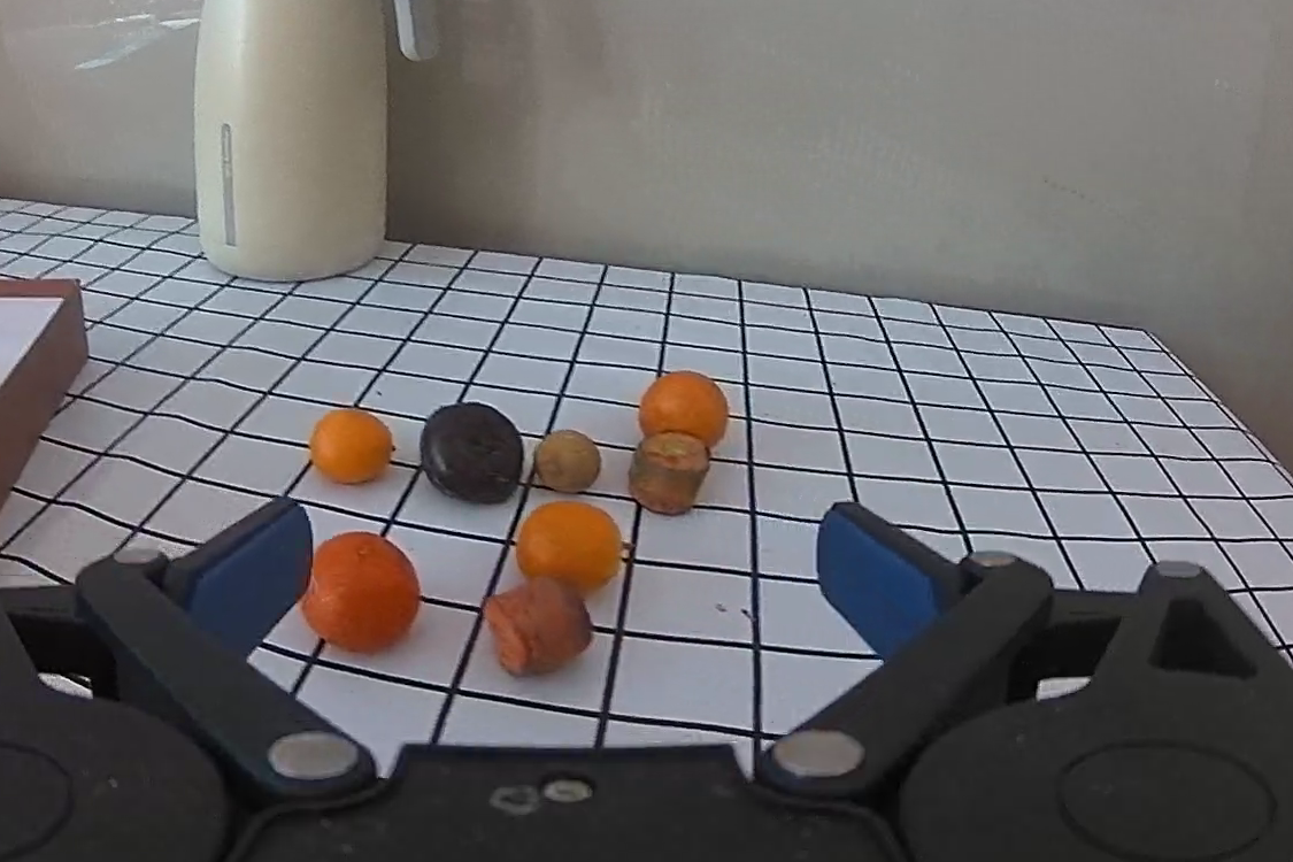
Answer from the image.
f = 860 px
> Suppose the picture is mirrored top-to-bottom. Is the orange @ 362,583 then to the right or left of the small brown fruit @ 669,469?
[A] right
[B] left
B
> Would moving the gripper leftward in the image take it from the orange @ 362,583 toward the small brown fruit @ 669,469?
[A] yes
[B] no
B
